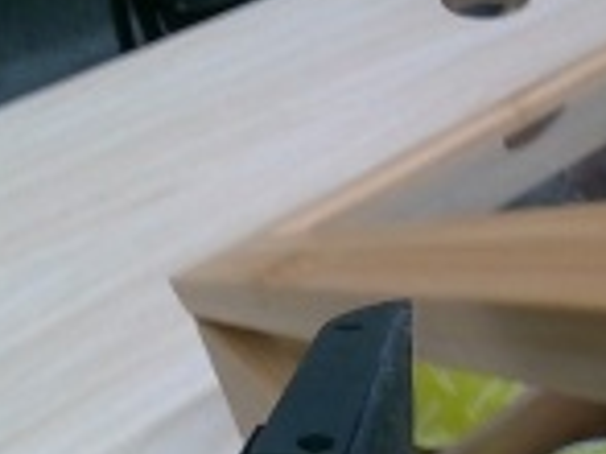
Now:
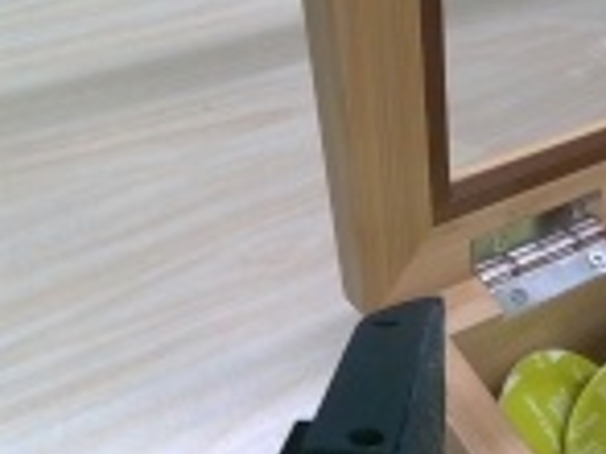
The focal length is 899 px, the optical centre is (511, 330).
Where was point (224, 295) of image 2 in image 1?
[128, 345]
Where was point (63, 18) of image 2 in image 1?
out of view
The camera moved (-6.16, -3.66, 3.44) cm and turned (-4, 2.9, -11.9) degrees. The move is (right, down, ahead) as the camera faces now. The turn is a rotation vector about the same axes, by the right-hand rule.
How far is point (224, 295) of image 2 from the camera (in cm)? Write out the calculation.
In image 1: (128, 345)
Lens distortion: small
With the camera's turn undone = (128, 345) rotated by (4, -2.9, 11.9) degrees = (83, 196)
Disparity in x = 83 - 224 = -141 px
Pixels from centre = 83 - 511 = -428 px
Depth = (focal length * move right - pixels from centre * move ahead) / disparity = (899 * (-6.16) - (-428) * 3.44) / (-141) = (-5537.84 - (-1472.32)) / (-141) = -4065.52 / (-141) = 28.8 cm
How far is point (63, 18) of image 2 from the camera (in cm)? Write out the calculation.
In image 1: out of view, so can't triangulate
Estimated depth: about 35.4 cm
